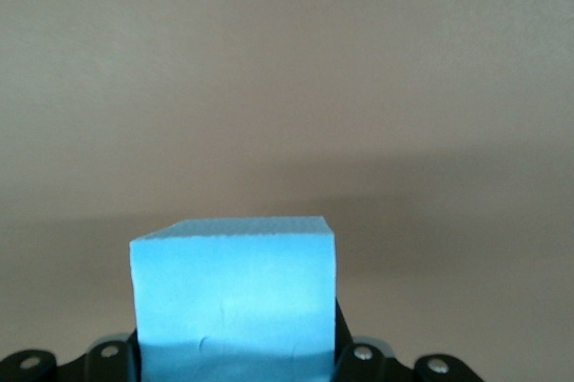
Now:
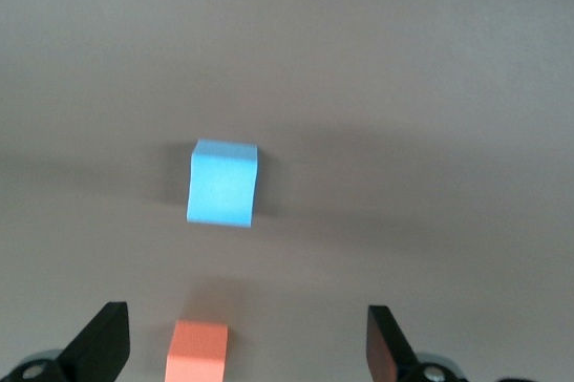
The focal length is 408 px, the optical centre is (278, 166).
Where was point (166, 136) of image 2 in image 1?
[209, 205]
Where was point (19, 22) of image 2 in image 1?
[8, 109]
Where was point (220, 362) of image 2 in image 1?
out of view
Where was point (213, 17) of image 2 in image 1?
[236, 44]
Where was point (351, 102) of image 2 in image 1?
[430, 105]
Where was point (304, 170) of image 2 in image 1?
[392, 206]
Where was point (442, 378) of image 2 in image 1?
on the gripper
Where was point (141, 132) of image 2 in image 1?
[177, 207]
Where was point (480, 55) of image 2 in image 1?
out of view
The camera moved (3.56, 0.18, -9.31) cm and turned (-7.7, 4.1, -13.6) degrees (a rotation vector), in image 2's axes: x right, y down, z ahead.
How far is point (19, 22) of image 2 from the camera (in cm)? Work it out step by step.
In image 1: (8, 109)
Lens distortion: small
With the camera's turn undone = (8, 109) rotated by (7.7, -4.1, 13.6) degrees = (-18, -25)
Parallax in y = -25 − 22 = -47 px
Pixels from centre = -25 − 166 = -191 px
Depth = (focal length × move down − pixels from centre × move ahead) ÷ parallax = (408 × 0.18 − (-191) × (-9.31)) ÷ (-47) = (73.44 − 1778.21) ÷ (-47) = -1704.77 ÷ (-47) = 36.3 cm
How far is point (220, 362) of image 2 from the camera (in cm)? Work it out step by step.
In image 1: out of view, so can't triangulate
Estimated depth ≈ 42.6 cm
